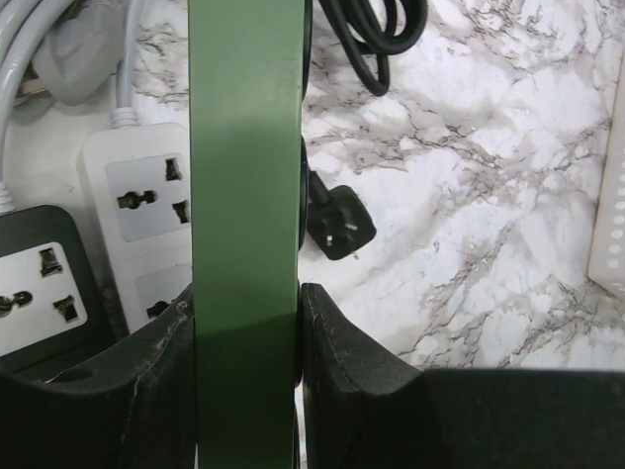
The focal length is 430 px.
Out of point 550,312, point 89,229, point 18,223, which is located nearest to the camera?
point 18,223

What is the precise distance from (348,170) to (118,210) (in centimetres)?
15.4

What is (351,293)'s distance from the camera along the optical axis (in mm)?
281

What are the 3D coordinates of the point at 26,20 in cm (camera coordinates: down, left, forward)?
(-7.9, 10.6, 15.0)

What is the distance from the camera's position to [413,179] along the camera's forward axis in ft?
1.034

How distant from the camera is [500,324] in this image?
36.9 centimetres

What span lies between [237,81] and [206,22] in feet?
0.050

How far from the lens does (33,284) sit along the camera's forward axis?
0.487ft

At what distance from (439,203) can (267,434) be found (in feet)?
0.815

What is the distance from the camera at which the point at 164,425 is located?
0.266 feet

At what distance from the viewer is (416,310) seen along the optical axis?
314mm

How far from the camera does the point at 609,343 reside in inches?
18.57

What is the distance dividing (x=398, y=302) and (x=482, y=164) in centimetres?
14.1

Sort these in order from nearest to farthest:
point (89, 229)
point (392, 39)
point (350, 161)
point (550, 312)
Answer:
point (89, 229) → point (392, 39) → point (350, 161) → point (550, 312)

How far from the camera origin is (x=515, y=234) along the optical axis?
38.3 centimetres

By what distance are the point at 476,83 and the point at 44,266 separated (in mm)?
338

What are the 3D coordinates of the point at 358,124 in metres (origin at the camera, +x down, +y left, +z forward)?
(-0.073, -0.030, 0.288)

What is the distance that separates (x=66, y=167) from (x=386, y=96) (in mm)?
209

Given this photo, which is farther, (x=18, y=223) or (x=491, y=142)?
(x=491, y=142)

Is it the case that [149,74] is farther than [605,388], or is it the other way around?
[149,74]

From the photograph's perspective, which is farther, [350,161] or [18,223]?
[350,161]

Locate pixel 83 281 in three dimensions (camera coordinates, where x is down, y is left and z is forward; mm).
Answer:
(18, 89, 158)

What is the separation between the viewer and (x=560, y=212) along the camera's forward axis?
0.422 m
